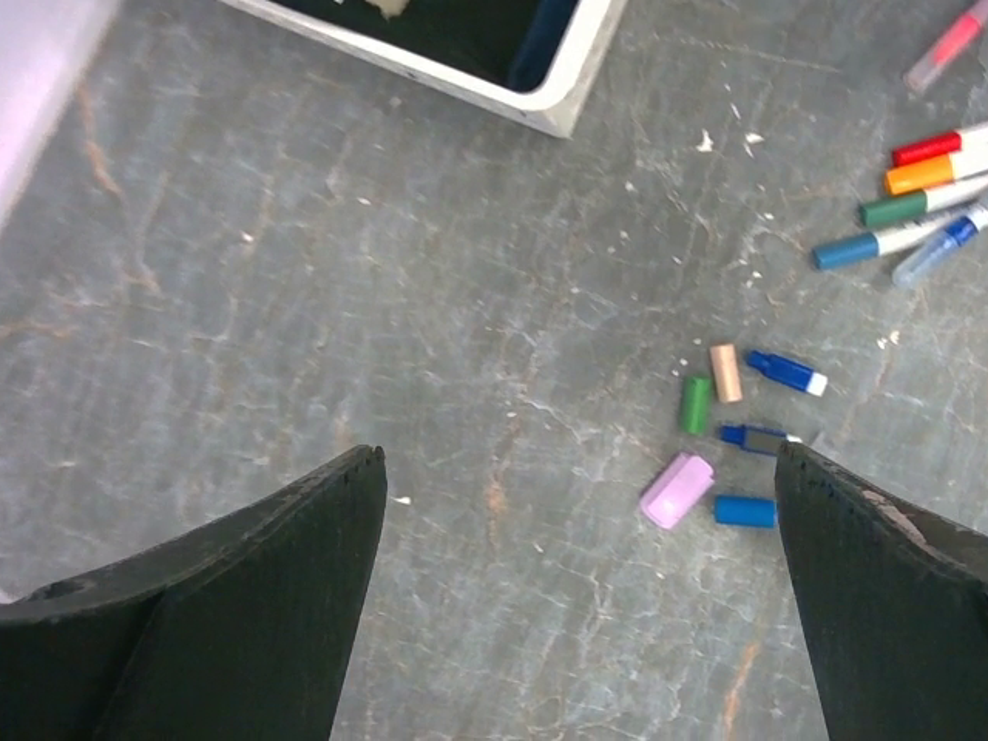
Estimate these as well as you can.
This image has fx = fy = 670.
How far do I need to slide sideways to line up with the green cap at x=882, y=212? Right: 15.3 centimeters.
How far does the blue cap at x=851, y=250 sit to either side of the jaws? Right: 13.8 centimeters.
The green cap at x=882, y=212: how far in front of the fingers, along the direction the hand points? About 19.4 centimeters.
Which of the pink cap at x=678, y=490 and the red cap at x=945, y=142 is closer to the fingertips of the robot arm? The pink cap.
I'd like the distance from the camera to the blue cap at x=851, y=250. About 33.9 centimeters.
